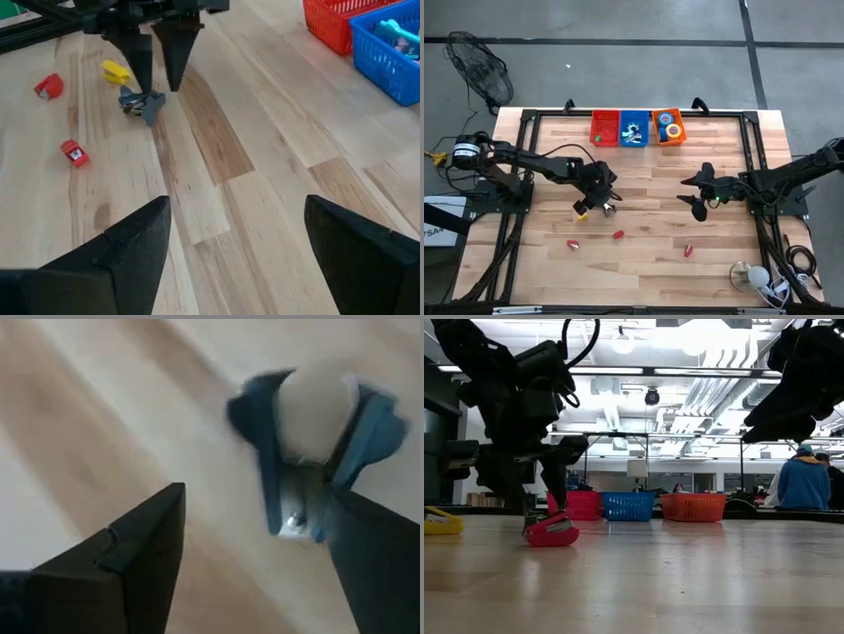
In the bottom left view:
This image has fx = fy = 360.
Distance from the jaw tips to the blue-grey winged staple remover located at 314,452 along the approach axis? 2.4 cm
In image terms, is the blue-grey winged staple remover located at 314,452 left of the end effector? No
